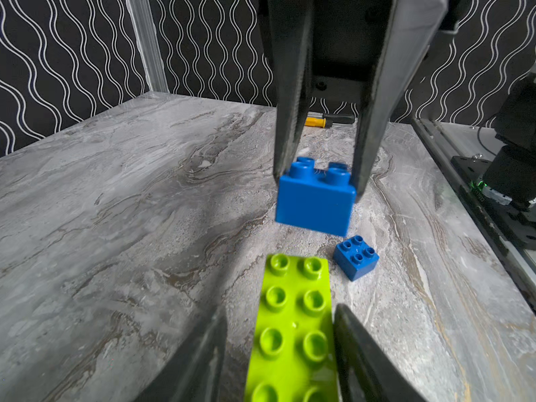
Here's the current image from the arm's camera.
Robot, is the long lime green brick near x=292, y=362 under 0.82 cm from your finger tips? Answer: No
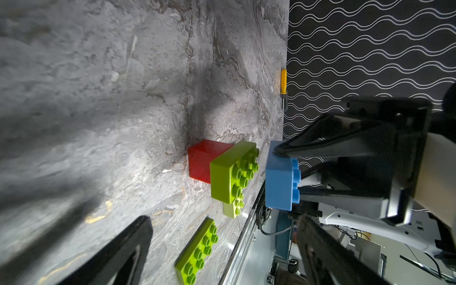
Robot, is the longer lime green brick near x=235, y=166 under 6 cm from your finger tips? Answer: Yes
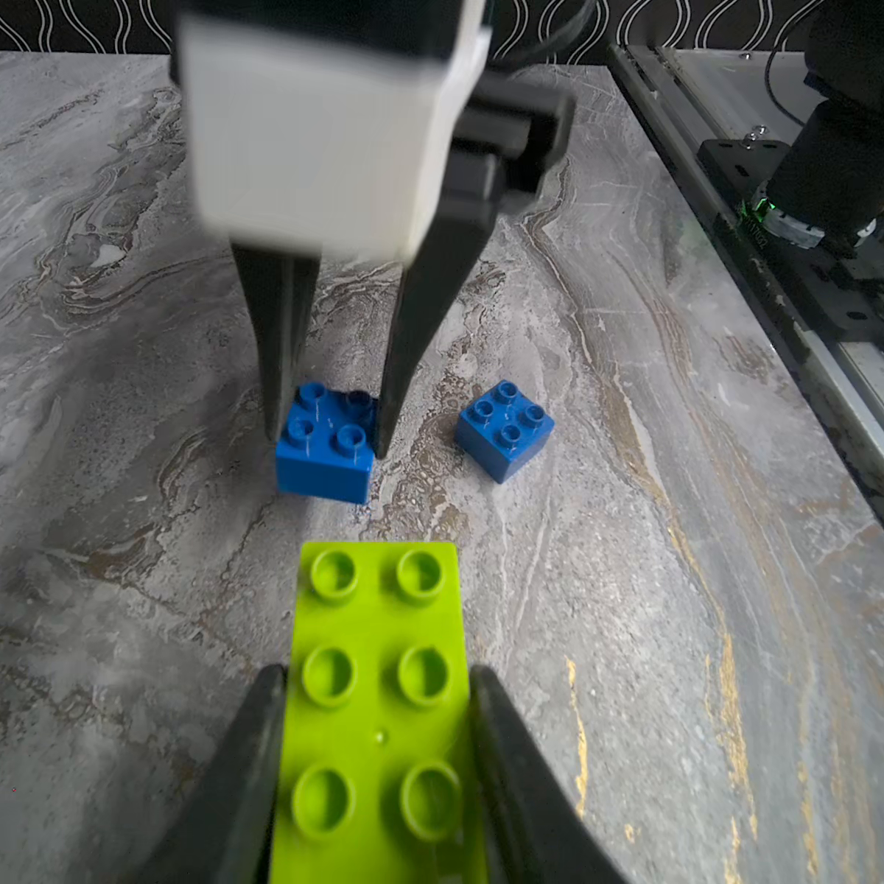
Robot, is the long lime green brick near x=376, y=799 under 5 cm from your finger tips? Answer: Yes
